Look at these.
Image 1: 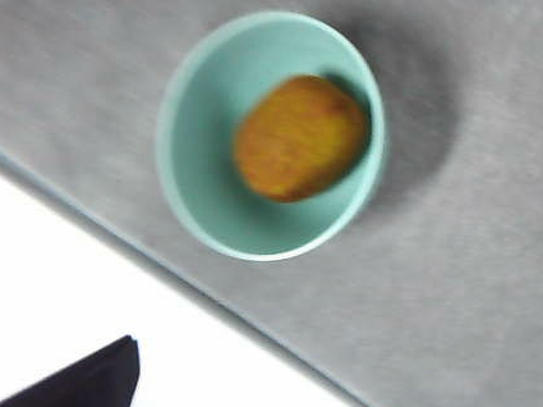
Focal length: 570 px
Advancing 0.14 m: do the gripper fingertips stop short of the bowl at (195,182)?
Yes
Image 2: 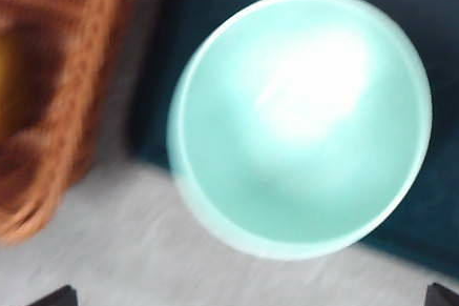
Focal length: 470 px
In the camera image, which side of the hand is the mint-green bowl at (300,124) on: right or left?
Right
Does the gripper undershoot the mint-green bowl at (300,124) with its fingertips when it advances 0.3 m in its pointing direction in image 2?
No
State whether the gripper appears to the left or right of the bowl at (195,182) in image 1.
Right
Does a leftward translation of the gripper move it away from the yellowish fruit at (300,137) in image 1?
No
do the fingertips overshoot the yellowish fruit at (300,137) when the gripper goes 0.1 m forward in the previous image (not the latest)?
No
